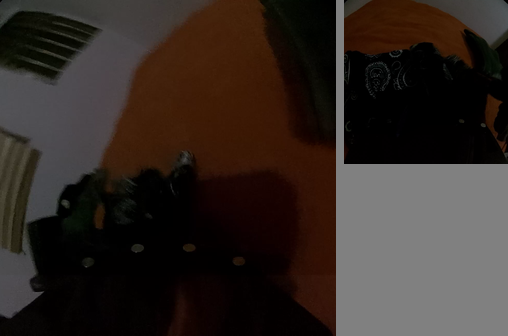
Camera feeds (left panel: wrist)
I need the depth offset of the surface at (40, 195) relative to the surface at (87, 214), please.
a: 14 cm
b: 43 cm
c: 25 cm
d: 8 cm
a
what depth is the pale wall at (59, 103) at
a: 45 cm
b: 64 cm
b
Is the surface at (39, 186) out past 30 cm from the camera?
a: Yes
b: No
a
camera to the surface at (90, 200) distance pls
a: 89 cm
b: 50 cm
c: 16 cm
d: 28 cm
b
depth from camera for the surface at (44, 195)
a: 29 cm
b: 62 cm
b
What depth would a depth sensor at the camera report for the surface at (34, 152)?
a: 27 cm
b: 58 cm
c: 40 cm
b
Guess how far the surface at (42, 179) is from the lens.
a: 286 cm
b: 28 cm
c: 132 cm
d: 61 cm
d
